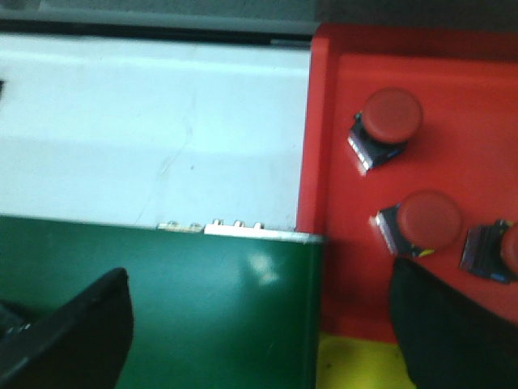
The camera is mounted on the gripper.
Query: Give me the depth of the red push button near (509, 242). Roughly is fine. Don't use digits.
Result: twenty-four centimetres
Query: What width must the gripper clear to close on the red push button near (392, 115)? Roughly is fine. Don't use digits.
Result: four centimetres
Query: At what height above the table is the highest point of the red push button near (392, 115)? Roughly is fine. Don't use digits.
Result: eight centimetres
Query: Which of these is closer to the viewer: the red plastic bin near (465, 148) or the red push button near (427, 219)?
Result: the red push button
